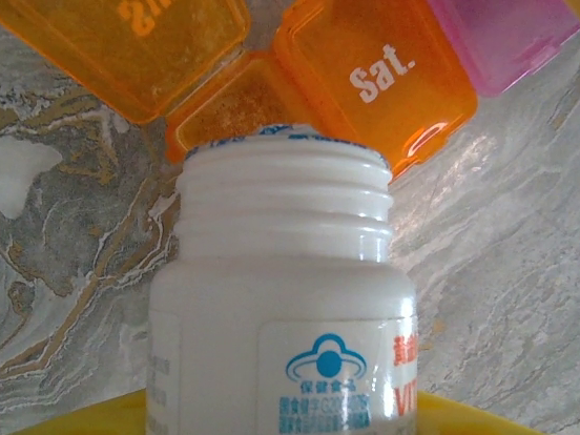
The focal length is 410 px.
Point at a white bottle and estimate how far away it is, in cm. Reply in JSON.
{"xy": [283, 363], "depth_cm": 5.2}
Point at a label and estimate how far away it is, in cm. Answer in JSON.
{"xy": [336, 398], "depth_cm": 5.3}
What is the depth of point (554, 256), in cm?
12.7
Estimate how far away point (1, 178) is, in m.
0.099
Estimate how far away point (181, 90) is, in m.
0.075
